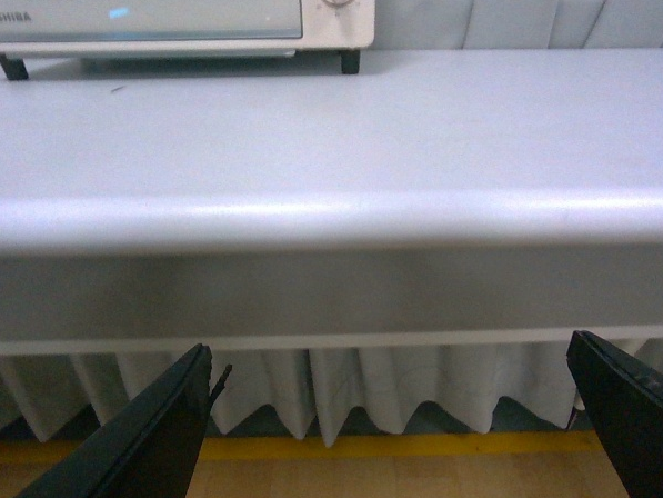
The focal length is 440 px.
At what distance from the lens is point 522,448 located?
0.886 m

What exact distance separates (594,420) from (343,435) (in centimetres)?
88.6

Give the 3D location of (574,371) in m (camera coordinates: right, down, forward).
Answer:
(0.054, 0.027, 0.097)

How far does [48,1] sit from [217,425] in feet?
2.566

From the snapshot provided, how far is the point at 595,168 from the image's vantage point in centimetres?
25.0

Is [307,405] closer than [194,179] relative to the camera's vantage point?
No

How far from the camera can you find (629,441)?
0.081 m

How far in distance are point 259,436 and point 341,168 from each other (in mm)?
796

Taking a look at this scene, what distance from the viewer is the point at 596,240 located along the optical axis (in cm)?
22.0

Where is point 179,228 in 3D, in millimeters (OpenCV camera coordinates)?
(-75, -10, 218)

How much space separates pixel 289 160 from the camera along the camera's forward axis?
0.863ft

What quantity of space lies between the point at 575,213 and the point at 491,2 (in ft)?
1.407

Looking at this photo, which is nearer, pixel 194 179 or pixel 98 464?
pixel 98 464

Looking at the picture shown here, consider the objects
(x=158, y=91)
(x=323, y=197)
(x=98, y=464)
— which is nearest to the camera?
(x=98, y=464)

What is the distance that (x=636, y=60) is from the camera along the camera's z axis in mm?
529

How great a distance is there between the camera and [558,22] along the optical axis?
0.543m

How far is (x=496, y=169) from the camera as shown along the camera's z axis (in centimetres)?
25.3

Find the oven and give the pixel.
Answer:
(182,13)
